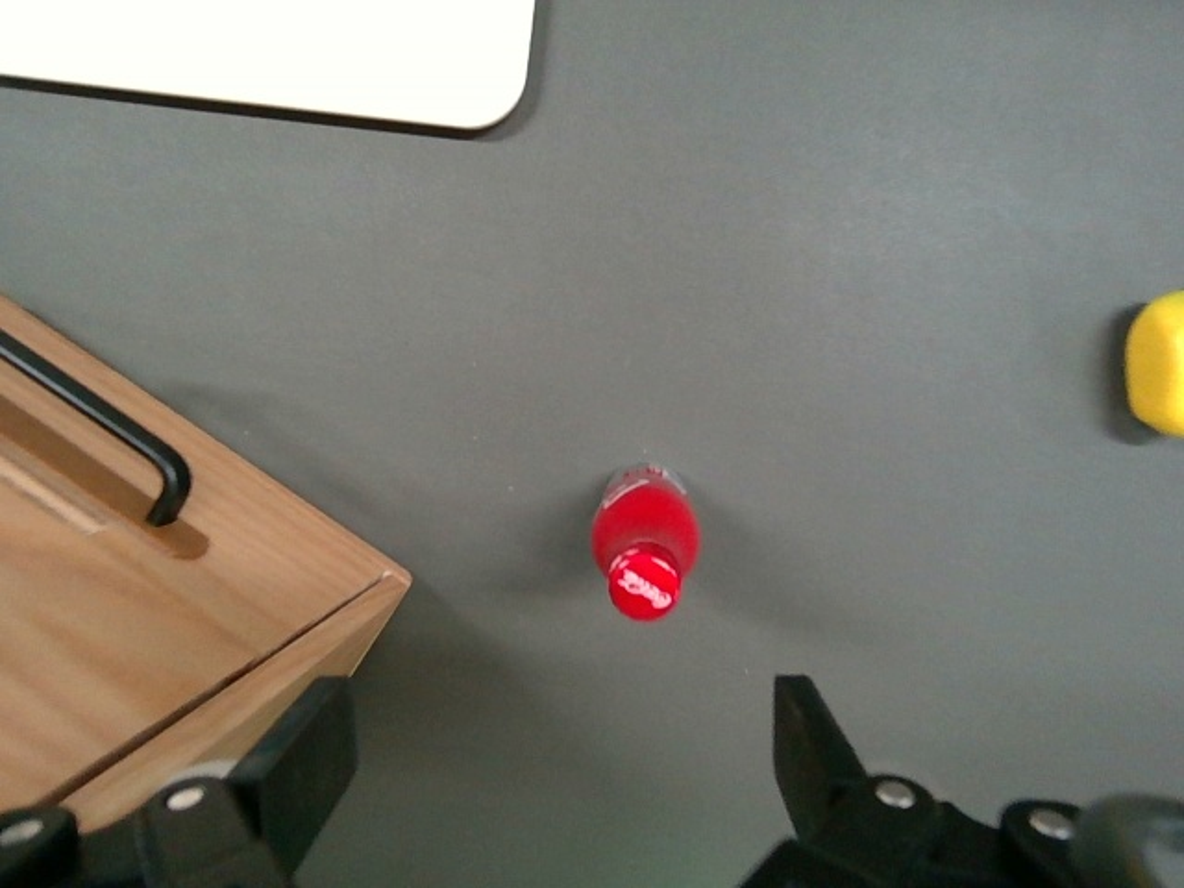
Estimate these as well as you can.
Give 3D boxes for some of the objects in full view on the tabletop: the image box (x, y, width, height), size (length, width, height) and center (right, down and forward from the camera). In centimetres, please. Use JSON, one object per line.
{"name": "red bottle", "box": [592, 464, 107, 156], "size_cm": [4.6, 4.1, 18.4], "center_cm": [2.5, 3.5, 35.4]}

